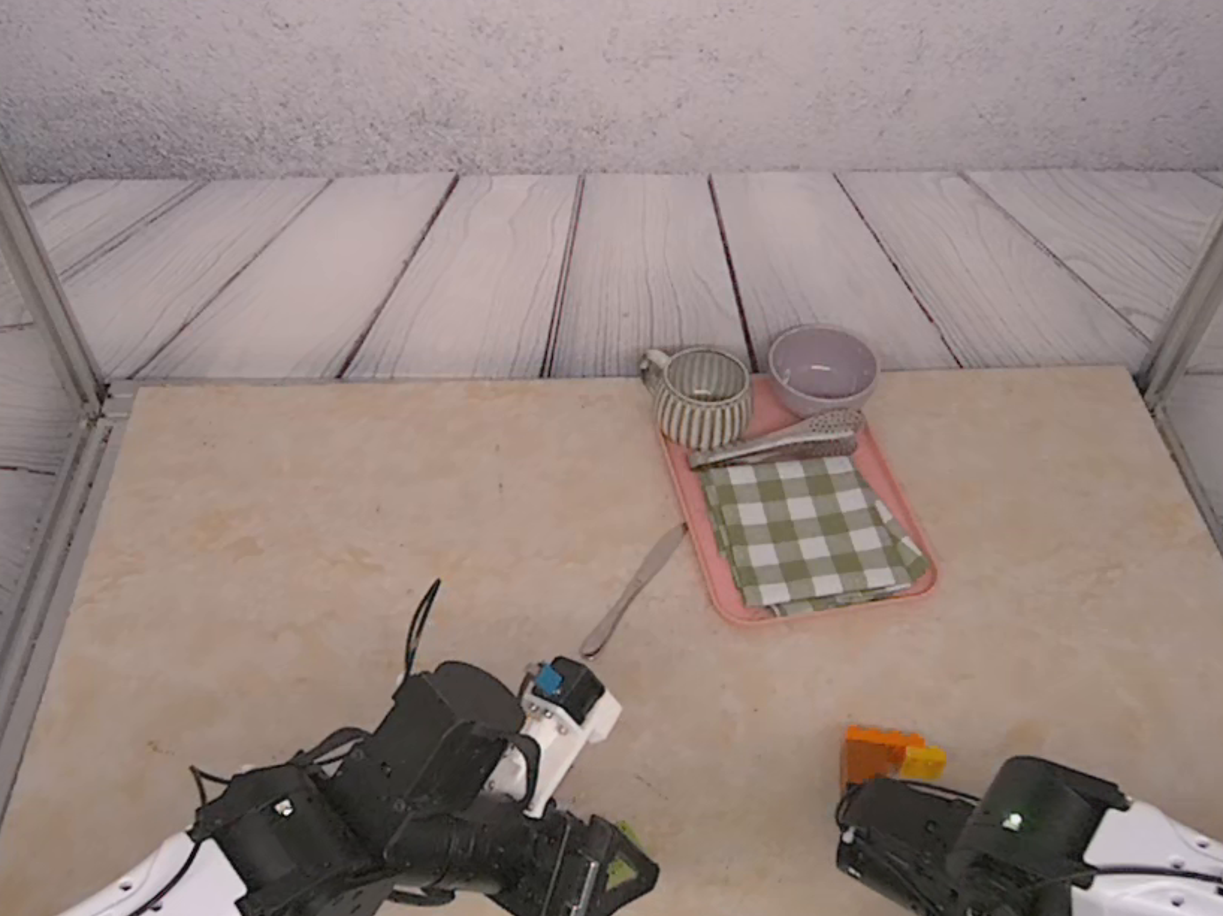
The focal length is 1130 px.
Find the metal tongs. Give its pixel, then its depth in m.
(808, 438), 1.126 m
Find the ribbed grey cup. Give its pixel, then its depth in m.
(703, 396), 1.129 m
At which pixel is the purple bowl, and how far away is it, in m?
(817, 371), 1.205 m
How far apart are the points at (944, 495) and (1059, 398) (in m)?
0.215
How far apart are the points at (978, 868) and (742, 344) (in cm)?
75.5
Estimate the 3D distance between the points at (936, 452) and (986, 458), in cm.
4.9
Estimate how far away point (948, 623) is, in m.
1.040
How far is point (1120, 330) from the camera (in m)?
1.229
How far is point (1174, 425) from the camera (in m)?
1.259
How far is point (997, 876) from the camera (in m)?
0.557
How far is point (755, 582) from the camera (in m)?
1.059
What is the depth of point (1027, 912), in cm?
55.4
